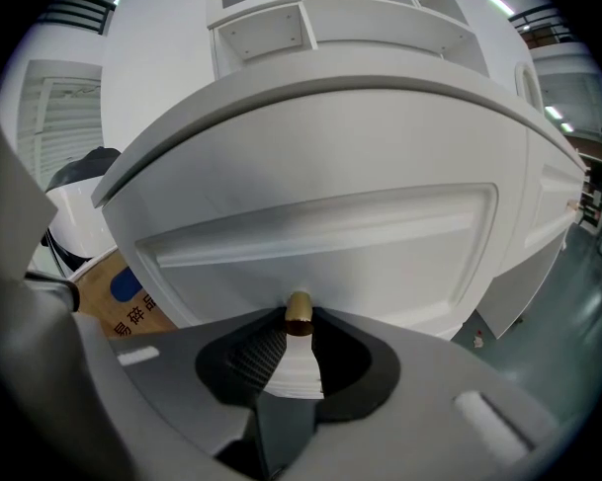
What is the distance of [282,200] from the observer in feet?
0.257

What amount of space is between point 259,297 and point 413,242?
120mm

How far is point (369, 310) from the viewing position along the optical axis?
0.364 ft

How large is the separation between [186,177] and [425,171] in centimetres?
13.9

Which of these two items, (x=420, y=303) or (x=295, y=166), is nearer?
(x=295, y=166)

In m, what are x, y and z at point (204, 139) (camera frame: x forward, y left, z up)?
(0.064, 0.053, 0.055)

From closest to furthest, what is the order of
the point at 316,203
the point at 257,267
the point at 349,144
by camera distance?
the point at 349,144
the point at 316,203
the point at 257,267

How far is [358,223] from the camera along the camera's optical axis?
0.084 metres

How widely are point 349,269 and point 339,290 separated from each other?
0.020m

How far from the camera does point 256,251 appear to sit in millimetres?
99

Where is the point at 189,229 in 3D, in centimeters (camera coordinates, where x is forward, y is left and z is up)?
(9.9, 8.5, 0.8)

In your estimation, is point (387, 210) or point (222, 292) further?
point (222, 292)

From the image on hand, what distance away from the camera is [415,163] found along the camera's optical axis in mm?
59

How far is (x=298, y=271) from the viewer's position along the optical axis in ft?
0.333

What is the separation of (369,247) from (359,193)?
0.036 meters

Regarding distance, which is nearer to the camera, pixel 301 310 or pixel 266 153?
pixel 266 153

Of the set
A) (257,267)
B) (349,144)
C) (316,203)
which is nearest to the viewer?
(349,144)

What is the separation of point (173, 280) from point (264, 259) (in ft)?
0.346

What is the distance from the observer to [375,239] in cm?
8.7

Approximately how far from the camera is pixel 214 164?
2.79 inches

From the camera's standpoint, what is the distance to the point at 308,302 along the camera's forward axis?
0.339ft

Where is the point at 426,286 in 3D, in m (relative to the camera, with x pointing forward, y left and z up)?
(0.098, -0.103, -0.039)

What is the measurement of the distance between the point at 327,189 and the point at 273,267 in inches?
2.48
